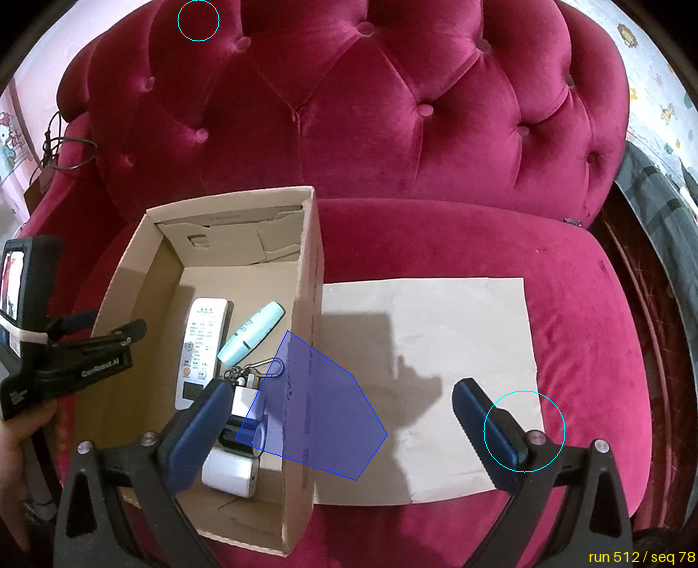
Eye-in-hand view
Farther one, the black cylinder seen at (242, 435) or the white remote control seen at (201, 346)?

The white remote control is deeper.

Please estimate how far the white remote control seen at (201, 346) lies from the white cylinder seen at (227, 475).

5.5 inches or so.

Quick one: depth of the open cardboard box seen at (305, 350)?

About 8.0 inches from the camera.

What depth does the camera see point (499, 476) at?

It's roughly 2.5 inches from the lens.

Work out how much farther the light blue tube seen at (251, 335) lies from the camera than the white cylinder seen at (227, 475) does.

The light blue tube seen at (251, 335) is farther by 2.9 inches.

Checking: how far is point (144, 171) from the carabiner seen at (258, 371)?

I'd say 17.8 inches.

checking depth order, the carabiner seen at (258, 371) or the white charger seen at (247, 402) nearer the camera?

It looks like the white charger is nearer.

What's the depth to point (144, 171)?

It's roughly 14.4 inches from the lens.

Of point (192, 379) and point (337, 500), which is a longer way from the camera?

Point (192, 379) is more distant.

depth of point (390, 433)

It's roughly 9.3 inches from the lens.

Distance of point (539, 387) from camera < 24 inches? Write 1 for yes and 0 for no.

1

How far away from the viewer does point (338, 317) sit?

About 11.8 inches from the camera.

